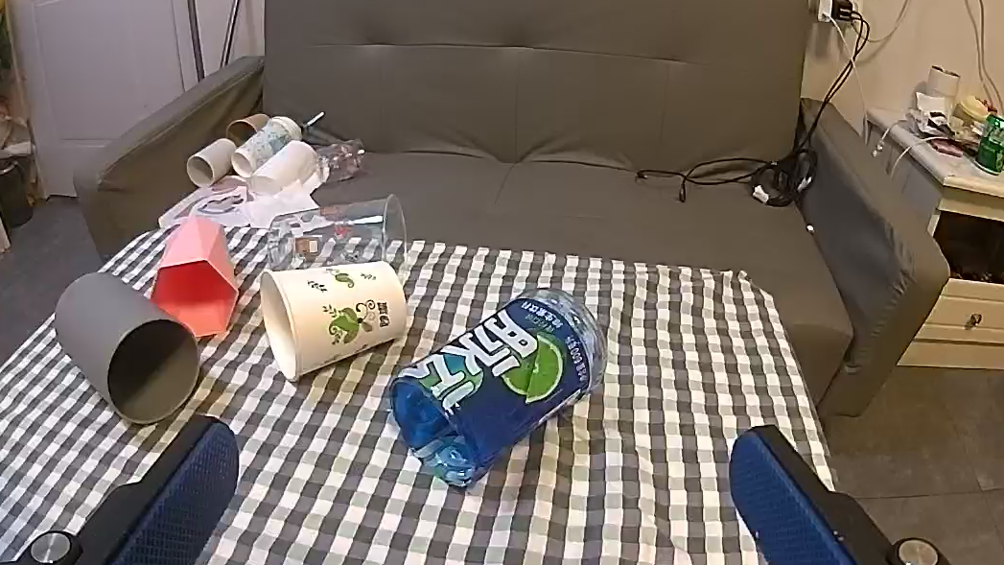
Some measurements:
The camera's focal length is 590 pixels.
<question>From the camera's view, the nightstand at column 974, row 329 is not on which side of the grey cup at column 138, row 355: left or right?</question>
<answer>left</answer>
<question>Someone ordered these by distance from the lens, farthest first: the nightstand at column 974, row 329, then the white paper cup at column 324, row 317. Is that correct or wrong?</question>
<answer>correct</answer>
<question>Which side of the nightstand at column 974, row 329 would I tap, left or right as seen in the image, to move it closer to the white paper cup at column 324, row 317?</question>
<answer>right</answer>
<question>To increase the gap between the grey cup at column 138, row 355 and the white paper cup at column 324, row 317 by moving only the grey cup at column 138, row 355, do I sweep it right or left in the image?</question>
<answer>left</answer>
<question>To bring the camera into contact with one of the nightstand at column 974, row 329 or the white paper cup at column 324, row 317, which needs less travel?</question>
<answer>the white paper cup</answer>
